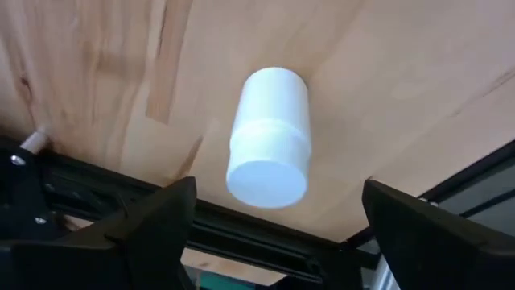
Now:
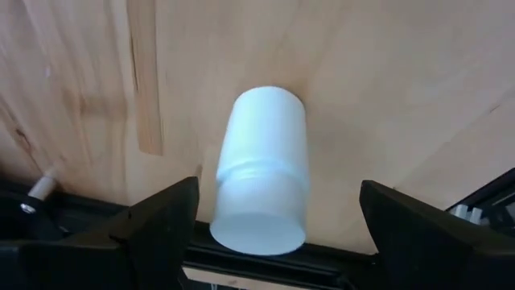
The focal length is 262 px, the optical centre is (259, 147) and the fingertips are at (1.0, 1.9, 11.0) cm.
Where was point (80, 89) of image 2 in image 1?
[103, 44]
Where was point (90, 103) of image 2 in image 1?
[108, 60]
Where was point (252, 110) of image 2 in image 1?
[265, 86]
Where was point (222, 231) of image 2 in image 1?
[235, 179]
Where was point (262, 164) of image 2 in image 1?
[275, 126]
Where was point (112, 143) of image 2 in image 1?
[119, 105]
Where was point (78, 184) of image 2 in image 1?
[71, 144]
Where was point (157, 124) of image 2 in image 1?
[169, 91]
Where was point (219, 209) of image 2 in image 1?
[232, 160]
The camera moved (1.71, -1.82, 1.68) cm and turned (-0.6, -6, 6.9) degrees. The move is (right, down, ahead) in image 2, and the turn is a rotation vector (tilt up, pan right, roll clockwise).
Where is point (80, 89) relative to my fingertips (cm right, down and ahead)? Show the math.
In image 1: (103, 44)
Lens distortion: small
Without the rotation = (103, 44) rotated by (0.6, 6, -6.9) degrees = (127, 64)
Shift in x = 127 - 80 = 47 px
Pixels from centre = 127 - 259 = -132 px
Depth = (focal length × move right - pixels from centre × move ahead) / shift = (262 × 1.71 - (-132) × 1.68) / 47 = (448.02 - (-221.76)) / 47 = 669.78 / 47 = 14.3 cm
Right of the camera = (x - centre x) × depth / focal length = (80 - 259) × 14.3 / 262 = -9.8 cm
Down from the camera = (y - centre y) × depth / focal length = (89 - 147) × 14.3 / 262 = -3.2 cm
Offset = (right, down, depth) - fingertips = (-9.8, -3.2, 14.3) - (1.0, 1.9, 11.0) = (-10.8, -5.1, 3.3) cm
If I closed now, would that point be between the fingertips? no
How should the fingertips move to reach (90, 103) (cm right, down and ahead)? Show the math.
In image 1: (108, 60)
Lens distortion: small
Without the rotation = (108, 60) rotated by (0.6, 6, -6.9) degrees = (133, 78)
Shift in x = 133 - 90 = 43 px
Pixels from centre = 133 - 259 = -126 px
Depth = (focal length × move right - pixels from centre × move ahead) / shift = (262 × 1.71 - (-126) × 1.68) / 43 = (448.02 - (-211.68)) / 43 = 659.7 / 43 = 15.3 cm
Right of the camera = (x - centre x) × depth / focal length = (90 - 259) × 15.3 / 262 = -9.9 cm
Down from the camera = (y - centre y) × depth / focal length = (103 - 147) × 15.3 / 262 = -2.6 cm
Offset = (right, down, depth) - fingertips = (-9.9, -2.6, 15.3) - (1.0, 1.9, 11.0) = (-10.9, -4.5, 4.3) cm
If I closed now, would that point be between the fingertips? no
